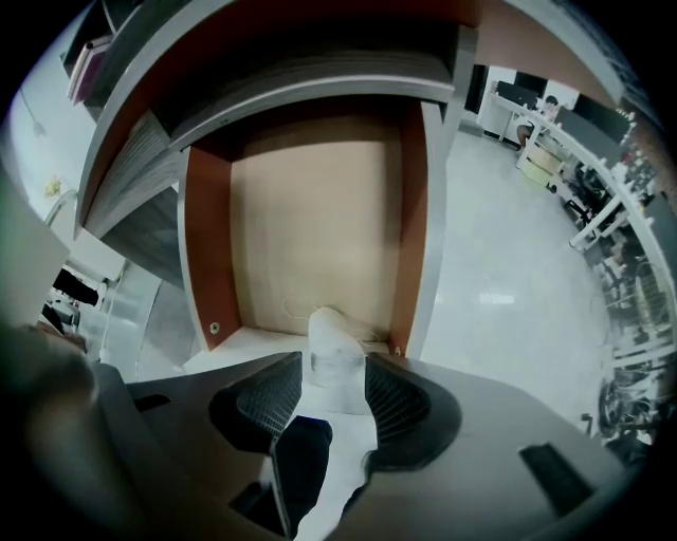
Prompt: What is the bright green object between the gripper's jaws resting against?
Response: The object is white, not green.

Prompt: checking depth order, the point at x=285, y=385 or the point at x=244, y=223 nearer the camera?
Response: the point at x=285, y=385

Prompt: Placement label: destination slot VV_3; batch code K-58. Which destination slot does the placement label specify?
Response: Slot VV_3

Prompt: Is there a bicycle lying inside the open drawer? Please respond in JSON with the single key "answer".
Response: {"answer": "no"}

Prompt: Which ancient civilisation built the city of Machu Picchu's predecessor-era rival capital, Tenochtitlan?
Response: Tenochtitlan was built by the Aztecs, also known as the Mexica.

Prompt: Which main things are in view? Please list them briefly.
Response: Open drawer, black gripper jaws, white object, pale floor, desks

